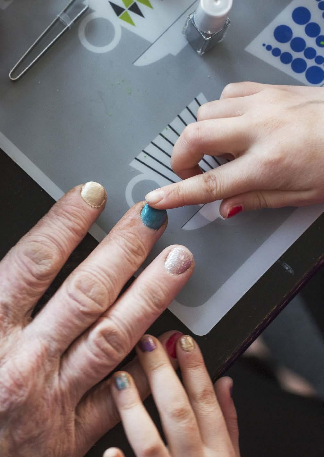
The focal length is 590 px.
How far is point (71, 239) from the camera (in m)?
0.353
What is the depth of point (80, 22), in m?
0.387
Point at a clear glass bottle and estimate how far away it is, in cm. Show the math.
Pixel: (203, 36)
Edges: (182, 32), (224, 37)
Span in pixels = √((224 - 182)² + (37 - 32)²) = 42 px
Physical span ≈ 2.7 cm
Distance from the camera = focal length · physical span / span in pixels = 590 · 2.7 / 42 = 37.9 cm
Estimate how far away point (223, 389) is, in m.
0.368
